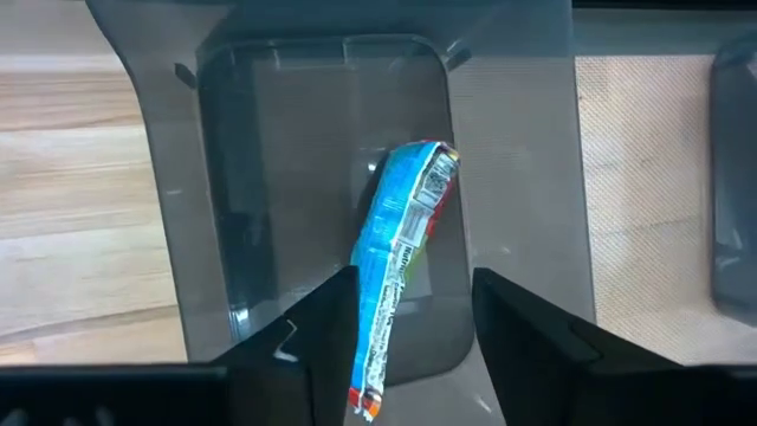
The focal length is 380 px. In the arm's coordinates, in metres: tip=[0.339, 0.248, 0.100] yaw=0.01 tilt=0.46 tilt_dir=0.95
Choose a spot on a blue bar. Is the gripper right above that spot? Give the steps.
Blue bar: pixel (396, 256)
Spot straight below the gripper: (369, 264)
Offset right in the image: about 0.012 m
Offset up in the image: about 0.003 m
Image right, in the arm's axes = (cos(yaw), sin(yaw)) = (cos(0.01), sin(0.01)) = (1.000, 0.010)
Image up, in the arm's axes = (-sin(yaw), cos(yaw)) = (-0.010, 1.000)
Move = offset right * image right + offset up * image up = 0.012 * (1.000, 0.010) + 0.003 * (-0.010, 1.000) = (0.012, 0.003) m
New position = tip + move = (0.339, 0.248) + (0.012, 0.003) = (0.351, 0.251) m
Distance to move = sqrt(0.012^2 + 0.003^2) = 0.012 m
Lined up (within 0.02 m)? 0.012 < 0.02, so yes
